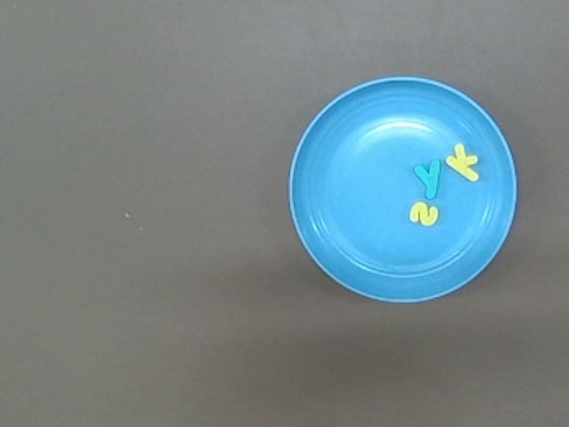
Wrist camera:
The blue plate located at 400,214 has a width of 0.196 m.
